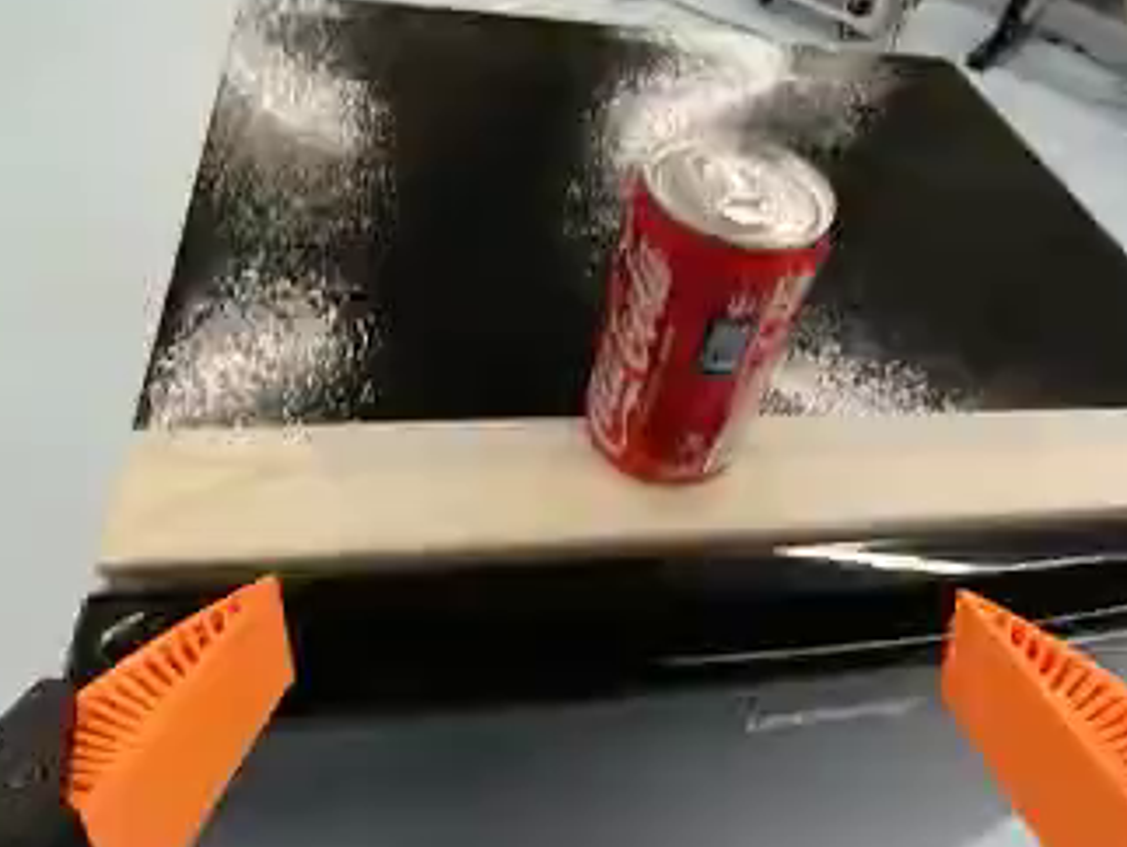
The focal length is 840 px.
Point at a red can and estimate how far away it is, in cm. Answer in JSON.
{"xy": [726, 222], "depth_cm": 22.2}
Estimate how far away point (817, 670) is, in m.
0.29
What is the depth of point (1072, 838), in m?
0.14
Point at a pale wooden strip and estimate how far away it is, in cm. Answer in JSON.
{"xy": [306, 495], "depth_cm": 27.1}
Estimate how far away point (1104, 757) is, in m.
0.13
